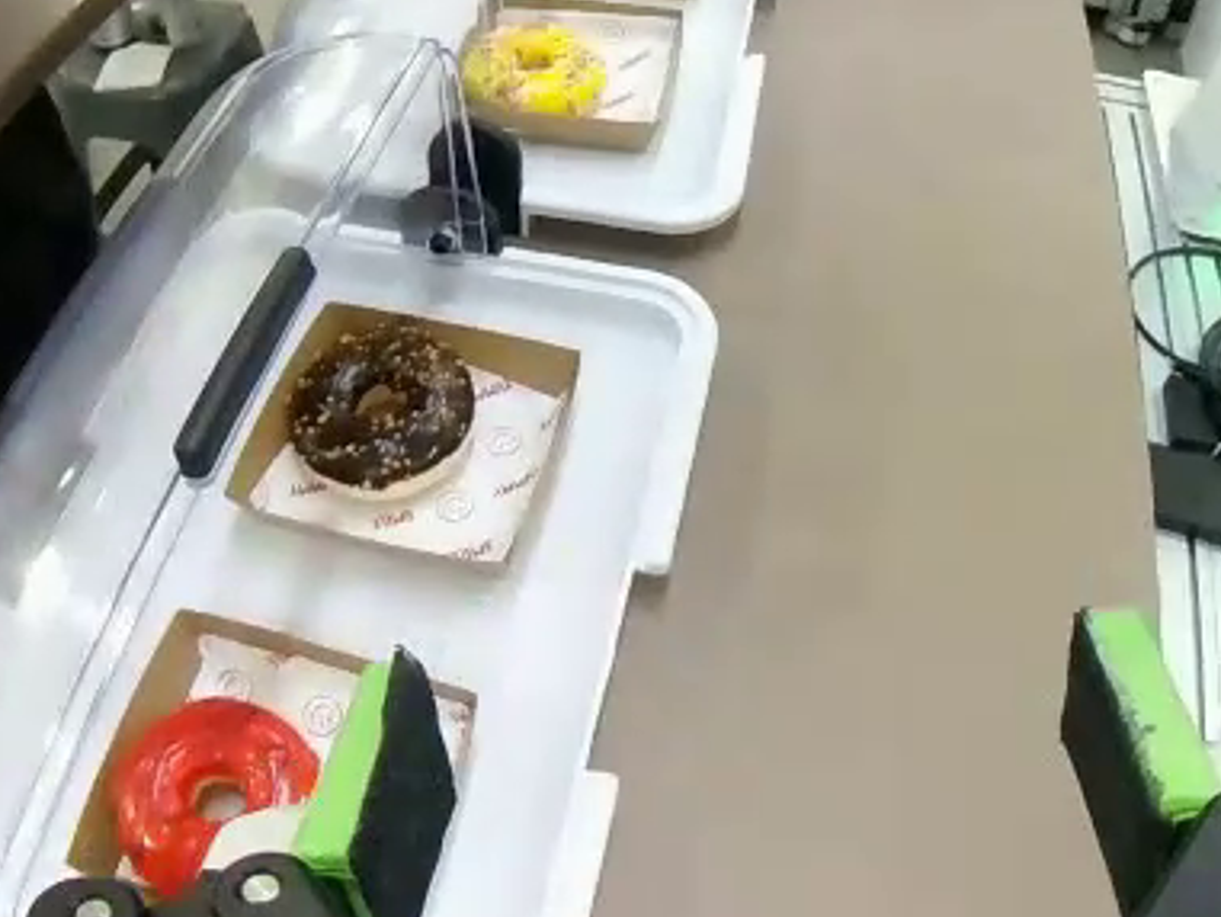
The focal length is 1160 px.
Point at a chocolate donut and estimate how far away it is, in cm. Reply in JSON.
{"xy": [382, 408], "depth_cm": 55.4}
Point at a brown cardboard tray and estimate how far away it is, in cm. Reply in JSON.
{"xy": [632, 33], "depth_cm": 79.9}
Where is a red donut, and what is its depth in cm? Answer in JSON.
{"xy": [213, 745], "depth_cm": 43.2}
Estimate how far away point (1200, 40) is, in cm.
230.6
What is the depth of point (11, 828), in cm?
41.2
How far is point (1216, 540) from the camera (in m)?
0.727
